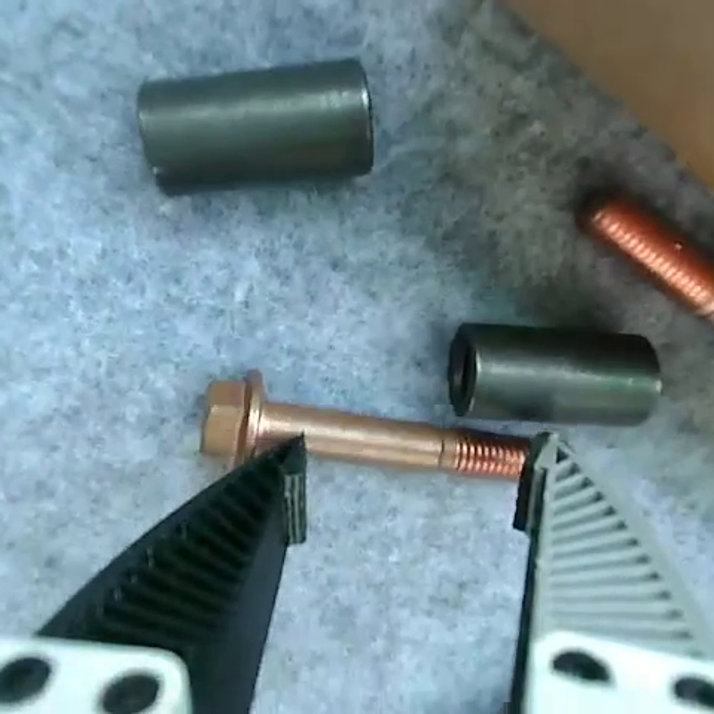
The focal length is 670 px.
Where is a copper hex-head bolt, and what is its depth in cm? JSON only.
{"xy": [341, 436], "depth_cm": 12.5}
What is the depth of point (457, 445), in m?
0.127
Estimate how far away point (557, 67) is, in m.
0.110
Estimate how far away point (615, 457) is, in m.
0.138
